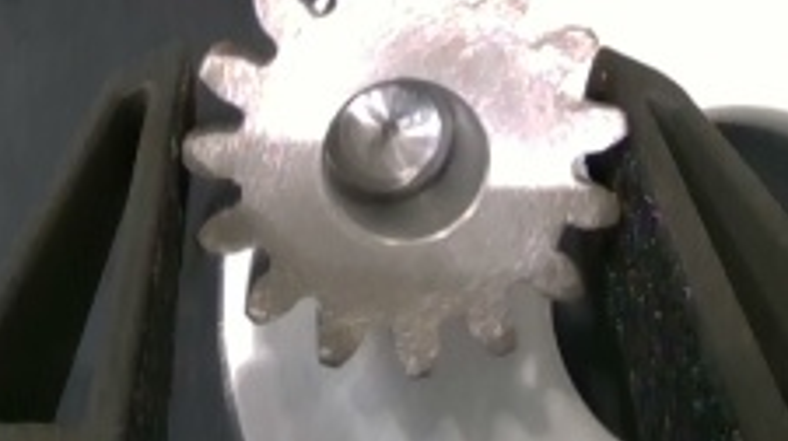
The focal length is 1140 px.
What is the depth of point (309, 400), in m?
0.151
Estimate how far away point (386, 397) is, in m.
0.151
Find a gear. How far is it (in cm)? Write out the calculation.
Position in the image: (411, 141)
Opposite edges: (187, 137), (581, 170)
Apparent size = sqrt((581 - 187)^2 + (170 - 137)^2) = 395 px
Actual size: about 3.7 cm
Depth = focal length * actual size / apparent size = 1140 * 3.7 / 395 = 10.7 cm
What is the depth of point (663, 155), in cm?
10.0
